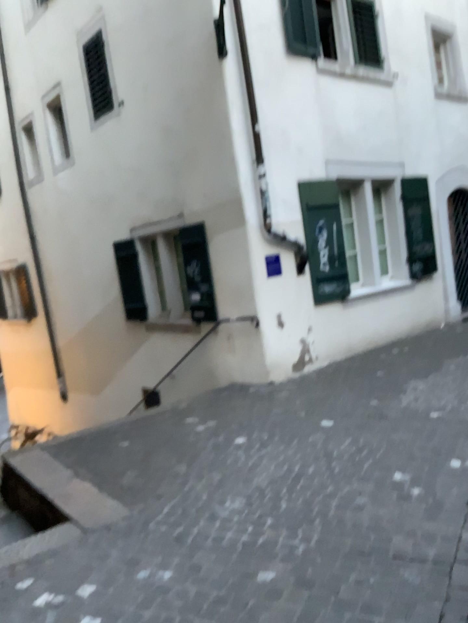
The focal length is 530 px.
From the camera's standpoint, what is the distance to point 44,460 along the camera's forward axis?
16.3 ft

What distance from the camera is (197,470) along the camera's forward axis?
4172 mm

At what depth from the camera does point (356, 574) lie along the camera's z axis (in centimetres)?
254

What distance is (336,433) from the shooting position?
4.62 m

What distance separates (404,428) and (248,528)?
2.04 m

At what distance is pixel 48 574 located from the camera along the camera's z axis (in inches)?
113

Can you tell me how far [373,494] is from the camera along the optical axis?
3418 mm

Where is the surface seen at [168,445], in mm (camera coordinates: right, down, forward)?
(-601, 1308, 4879)

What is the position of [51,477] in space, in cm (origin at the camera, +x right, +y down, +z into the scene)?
(-155, 147, 449)

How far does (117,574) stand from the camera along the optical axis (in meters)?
2.78

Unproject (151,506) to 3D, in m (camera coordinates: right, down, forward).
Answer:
(-0.56, 1.39, 3.63)

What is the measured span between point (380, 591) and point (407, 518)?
75 cm

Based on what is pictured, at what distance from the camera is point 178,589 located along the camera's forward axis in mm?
2568

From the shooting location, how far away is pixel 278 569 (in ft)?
8.69
